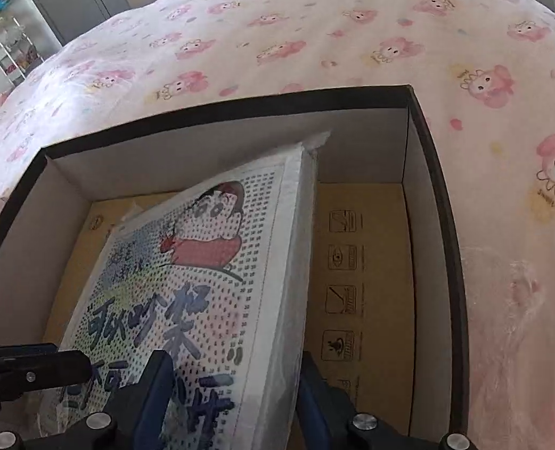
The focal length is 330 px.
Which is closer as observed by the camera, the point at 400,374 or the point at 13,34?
the point at 400,374

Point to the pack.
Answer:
[203, 314]

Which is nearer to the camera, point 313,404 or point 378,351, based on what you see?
point 313,404

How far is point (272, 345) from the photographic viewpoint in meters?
0.112

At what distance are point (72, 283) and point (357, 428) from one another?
0.856 feet

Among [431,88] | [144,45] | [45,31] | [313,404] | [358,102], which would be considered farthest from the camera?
[45,31]

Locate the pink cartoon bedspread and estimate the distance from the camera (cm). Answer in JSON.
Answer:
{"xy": [342, 38], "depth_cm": 45.5}

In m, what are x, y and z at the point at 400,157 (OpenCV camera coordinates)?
(0.083, -0.047, 0.207)

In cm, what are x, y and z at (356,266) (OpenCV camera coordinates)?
(4.8, 2.4, 19.5)

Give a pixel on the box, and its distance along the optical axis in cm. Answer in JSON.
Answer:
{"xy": [443, 240], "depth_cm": 12.6}

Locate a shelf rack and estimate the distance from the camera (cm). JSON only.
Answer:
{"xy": [11, 43], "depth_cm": 159.7}

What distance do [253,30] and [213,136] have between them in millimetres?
477

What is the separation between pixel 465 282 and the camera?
18.7cm

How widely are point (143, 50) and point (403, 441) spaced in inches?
31.18

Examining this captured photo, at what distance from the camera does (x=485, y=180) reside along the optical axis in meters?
0.232

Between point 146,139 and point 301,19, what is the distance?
49.8cm

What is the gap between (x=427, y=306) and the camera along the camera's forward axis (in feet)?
0.485

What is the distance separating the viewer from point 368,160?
0.215 metres

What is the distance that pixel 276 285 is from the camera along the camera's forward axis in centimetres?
12.9

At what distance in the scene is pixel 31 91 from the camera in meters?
0.798

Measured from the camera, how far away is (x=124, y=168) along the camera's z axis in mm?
245
